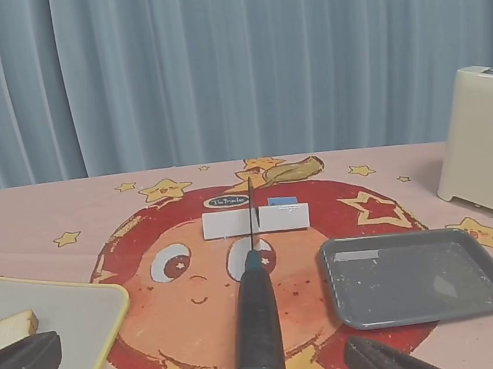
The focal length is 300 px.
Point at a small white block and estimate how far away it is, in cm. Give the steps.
Location: (221, 222)
Endpoints: (202, 226), (248, 220)
Size in pixels = √((248 − 202)² + (226 − 220)²) = 46 px
Actual size ≈ 5.0 cm
Depth = focal length × actual size / size in pixels = 300 × 5.0 / 46 = 32.6 cm
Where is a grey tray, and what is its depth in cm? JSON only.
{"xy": [415, 278], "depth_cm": 21.5}
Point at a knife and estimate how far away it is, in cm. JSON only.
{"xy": [258, 337], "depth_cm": 13.9}
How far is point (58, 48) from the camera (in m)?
0.90
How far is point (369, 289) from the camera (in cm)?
21.9
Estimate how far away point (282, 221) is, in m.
0.32
